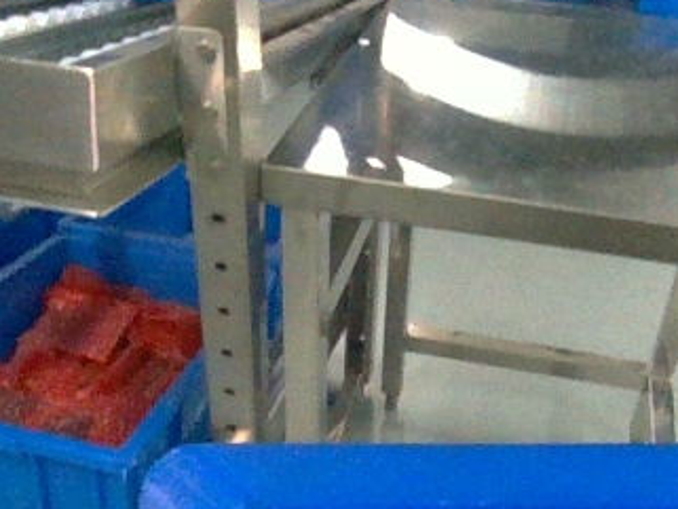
depth of pixel <613, 421>
Use m. Format: JSON
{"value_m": 1.65}

How far off is pixel <670, 353> from whoever took this picture in m? Format: JSON
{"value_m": 1.42}

Where along the depth axis is pixel <672, 315>, counting from the camera in m? Format: JSON
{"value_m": 1.39}

